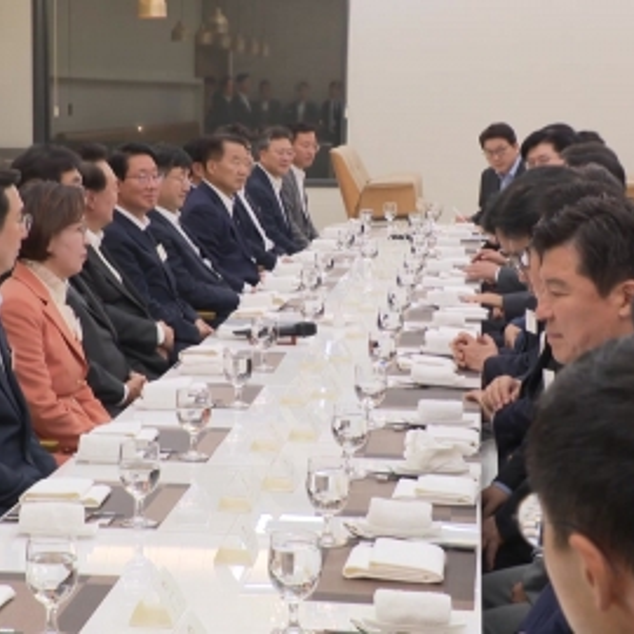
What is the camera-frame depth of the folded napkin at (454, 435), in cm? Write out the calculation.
Edge pixels: (428, 425), (477, 452)
Actual span parallel to the image plane ≈ 13.2 cm
Span in the image = sqrt((477 - 428)^2 + (452 - 425)^2) = 56 px
Focal length ≈ 1400 px
Distance = focal length * actual span / span in the image = 1400 * 13.2 / 56 = 330.0 cm
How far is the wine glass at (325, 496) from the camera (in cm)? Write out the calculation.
Edge pixels: (327, 456), (327, 547)
Actual span parallel to the image plane ≈ 16.5 cm
Span in the image = 547 - 456 = 91 px
Distance = focal length * actual span / span in the image = 1400 * 16.5 / 91 = 253.8 cm
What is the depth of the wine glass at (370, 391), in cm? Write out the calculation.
Edge pixels: (370, 362), (370, 428)
Actual span parallel to the image plane ≈ 16.2 cm
Span in the image = 428 - 362 = 66 px
Distance = focal length * actual span / span in the image = 1400 * 16.2 / 66 = 343.6 cm
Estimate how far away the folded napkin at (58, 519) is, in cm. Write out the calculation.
Edge pixels: (18, 524), (97, 525)
Actual span parallel to the image plane ≈ 14.9 cm
Span in the image = sqrt((97 - 18)^2 + (525 - 524)^2) = 79 px
Distance = focal length * actual span / span in the image = 1400 * 14.9 / 79 = 264.1 cm
